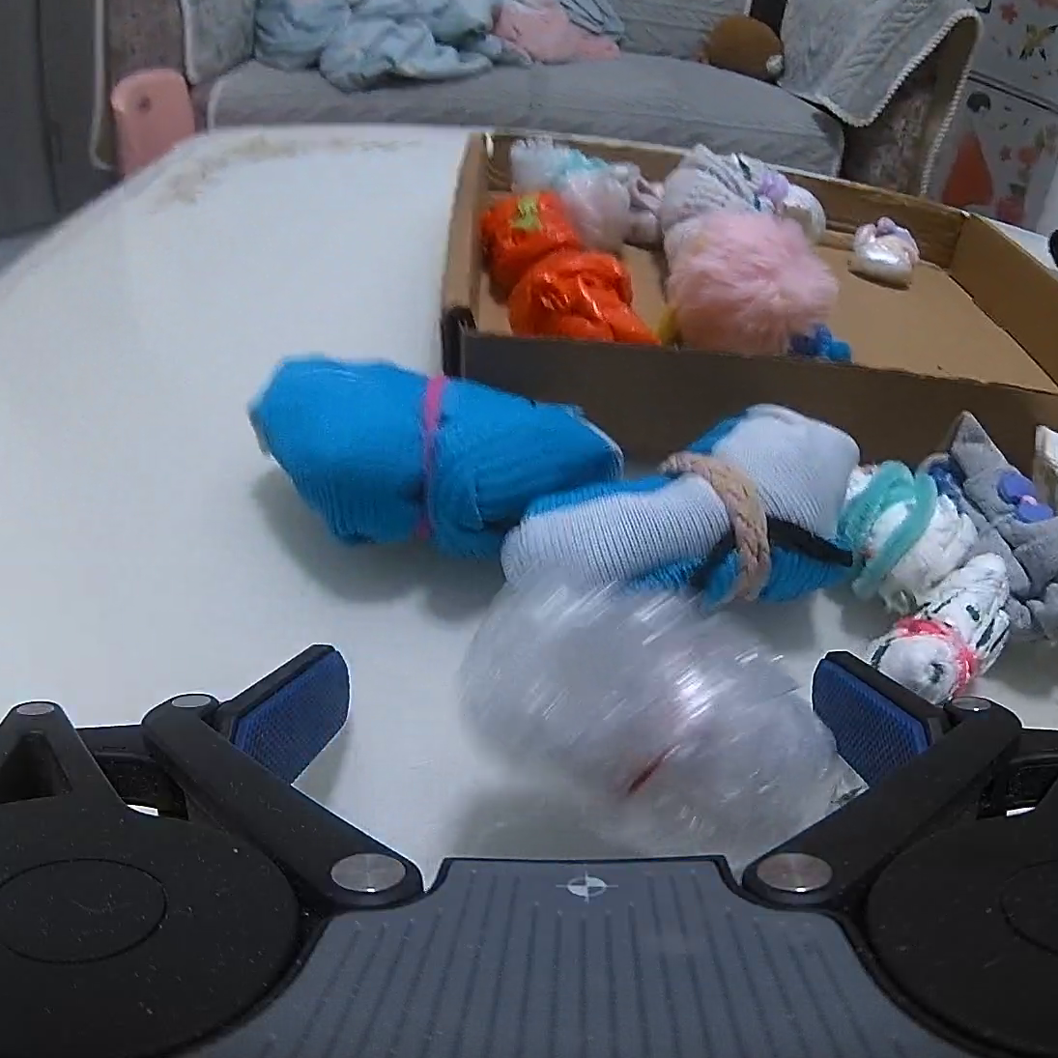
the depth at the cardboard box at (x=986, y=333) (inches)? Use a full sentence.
Measured from the camera, the cardboard box at (x=986, y=333) is 14 inches away.

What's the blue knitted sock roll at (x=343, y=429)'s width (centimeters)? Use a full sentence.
To grasp the blue knitted sock roll at (x=343, y=429), the gripper must open about 4 centimeters.

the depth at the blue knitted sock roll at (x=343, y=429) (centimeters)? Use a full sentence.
The z-distance from the camera to the blue knitted sock roll at (x=343, y=429) is 17 centimeters.

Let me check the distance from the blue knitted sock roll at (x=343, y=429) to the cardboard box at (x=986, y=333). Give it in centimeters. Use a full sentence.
Taking depth into account, the blue knitted sock roll at (x=343, y=429) and the cardboard box at (x=986, y=333) are 36 centimeters apart.

